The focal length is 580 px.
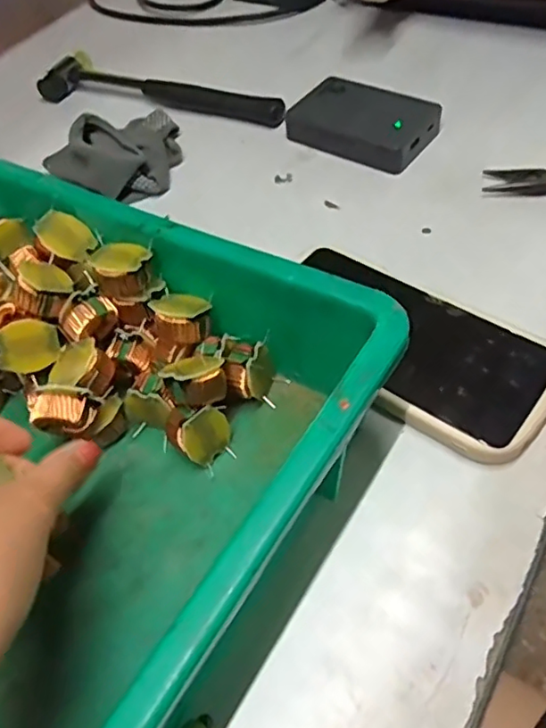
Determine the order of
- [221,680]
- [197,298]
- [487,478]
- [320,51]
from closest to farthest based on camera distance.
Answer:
[221,680]
[487,478]
[197,298]
[320,51]

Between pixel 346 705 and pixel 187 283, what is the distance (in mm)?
210

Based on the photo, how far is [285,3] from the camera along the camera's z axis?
0.615m

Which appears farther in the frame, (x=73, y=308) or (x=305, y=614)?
(x=73, y=308)

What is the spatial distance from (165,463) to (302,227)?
202 mm

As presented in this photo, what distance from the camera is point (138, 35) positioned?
624 mm

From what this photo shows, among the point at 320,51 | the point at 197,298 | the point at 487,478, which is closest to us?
the point at 487,478

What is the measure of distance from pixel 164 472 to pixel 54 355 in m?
0.082

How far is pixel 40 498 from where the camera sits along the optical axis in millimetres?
212

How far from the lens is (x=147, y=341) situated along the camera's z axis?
317 millimetres

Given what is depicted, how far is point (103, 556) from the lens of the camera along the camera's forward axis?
0.270 meters

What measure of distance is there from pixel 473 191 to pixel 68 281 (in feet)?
0.910

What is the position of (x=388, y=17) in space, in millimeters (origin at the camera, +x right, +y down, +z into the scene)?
(115, -344, 572)

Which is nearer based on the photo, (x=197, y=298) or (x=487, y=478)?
(x=487, y=478)

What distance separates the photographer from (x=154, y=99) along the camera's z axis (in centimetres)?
51.2

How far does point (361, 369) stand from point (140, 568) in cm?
13.7

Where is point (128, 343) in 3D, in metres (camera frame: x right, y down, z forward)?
(-0.079, -0.011, 0.313)

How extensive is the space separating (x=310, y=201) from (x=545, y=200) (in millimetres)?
161

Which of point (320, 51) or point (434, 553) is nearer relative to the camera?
point (434, 553)

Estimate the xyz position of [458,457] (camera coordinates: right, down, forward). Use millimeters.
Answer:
(91, 46, 283)

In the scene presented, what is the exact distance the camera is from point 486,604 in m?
0.243

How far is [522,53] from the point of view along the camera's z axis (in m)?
0.534

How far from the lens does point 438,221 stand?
0.391 metres
